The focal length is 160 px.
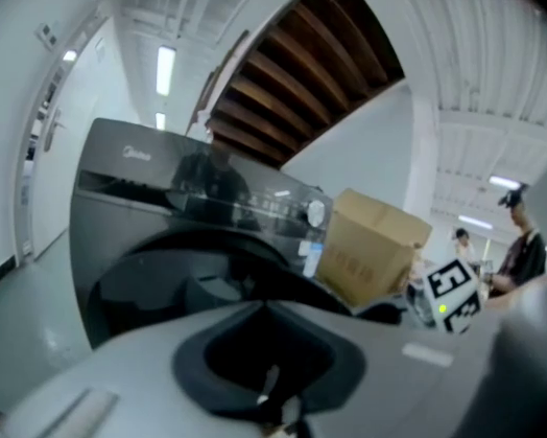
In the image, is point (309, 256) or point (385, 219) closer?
point (309, 256)

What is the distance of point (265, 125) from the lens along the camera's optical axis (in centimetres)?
165.0

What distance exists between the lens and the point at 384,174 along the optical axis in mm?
1315

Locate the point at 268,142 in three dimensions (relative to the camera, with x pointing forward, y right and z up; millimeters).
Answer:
(1955, -53, 1006)

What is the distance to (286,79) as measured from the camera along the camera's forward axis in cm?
117.9

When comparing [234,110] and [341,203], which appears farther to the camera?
[234,110]

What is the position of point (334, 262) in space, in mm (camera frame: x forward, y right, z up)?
(895, 368, -261)

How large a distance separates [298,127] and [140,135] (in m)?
1.824

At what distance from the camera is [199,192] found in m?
0.239

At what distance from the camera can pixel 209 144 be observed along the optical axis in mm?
236

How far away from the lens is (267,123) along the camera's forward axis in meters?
1.658

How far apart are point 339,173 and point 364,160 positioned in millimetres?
300

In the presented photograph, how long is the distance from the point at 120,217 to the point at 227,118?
1.717 metres

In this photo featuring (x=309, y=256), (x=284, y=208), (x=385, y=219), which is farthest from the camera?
(x=385, y=219)

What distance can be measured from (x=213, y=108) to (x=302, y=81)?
2.958 feet

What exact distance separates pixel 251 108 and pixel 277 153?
74.6 centimetres

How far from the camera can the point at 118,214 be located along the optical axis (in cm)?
17.8

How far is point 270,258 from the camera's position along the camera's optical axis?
13.49 inches

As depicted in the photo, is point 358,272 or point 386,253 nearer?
point 386,253

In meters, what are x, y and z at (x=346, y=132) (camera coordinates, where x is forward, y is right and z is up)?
(1.622, 0.847, 1.003)

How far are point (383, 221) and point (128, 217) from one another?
3.278ft

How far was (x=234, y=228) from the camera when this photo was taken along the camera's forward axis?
28.2 cm

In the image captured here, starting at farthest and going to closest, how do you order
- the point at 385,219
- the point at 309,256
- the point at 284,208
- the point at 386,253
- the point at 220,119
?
the point at 220,119
the point at 385,219
the point at 386,253
the point at 309,256
the point at 284,208
